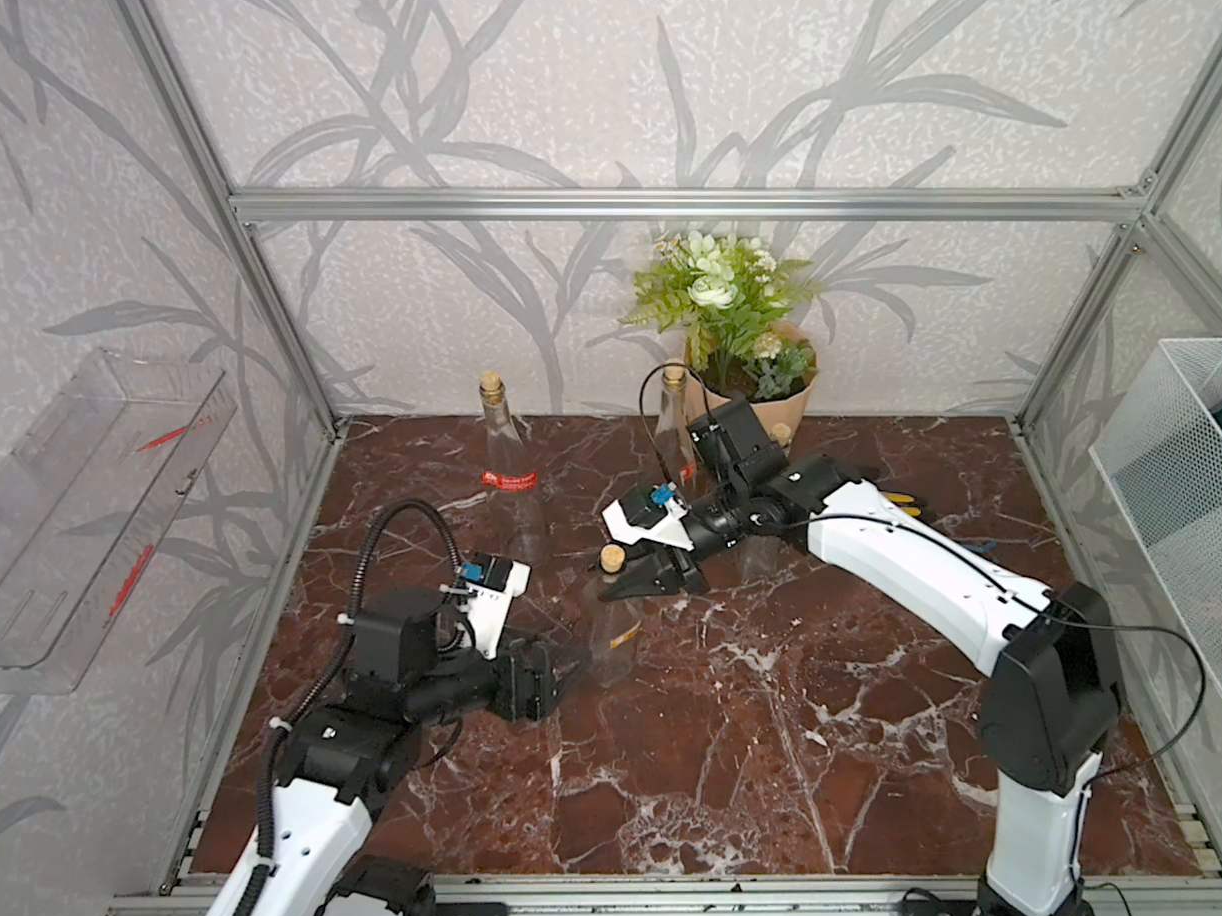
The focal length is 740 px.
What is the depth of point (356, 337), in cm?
114.3
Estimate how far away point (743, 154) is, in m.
0.938
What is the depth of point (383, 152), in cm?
92.9
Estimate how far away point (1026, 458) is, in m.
1.203
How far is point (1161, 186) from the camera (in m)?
0.929
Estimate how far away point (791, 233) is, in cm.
102.7
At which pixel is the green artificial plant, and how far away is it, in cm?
(734, 300), 96.0 cm
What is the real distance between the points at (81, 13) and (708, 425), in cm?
75.3
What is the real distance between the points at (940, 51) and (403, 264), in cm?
73.8
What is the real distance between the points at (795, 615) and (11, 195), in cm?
94.8
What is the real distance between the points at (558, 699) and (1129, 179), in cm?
96.3
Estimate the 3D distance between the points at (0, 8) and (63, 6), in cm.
7.8
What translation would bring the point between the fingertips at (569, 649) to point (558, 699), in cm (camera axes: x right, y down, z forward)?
-0.2, 2.9, -7.4
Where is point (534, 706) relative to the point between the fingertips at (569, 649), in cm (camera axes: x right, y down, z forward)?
-2.2, 3.1, -9.0
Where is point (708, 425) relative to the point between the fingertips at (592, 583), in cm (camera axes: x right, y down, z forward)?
11.1, -15.3, -5.2
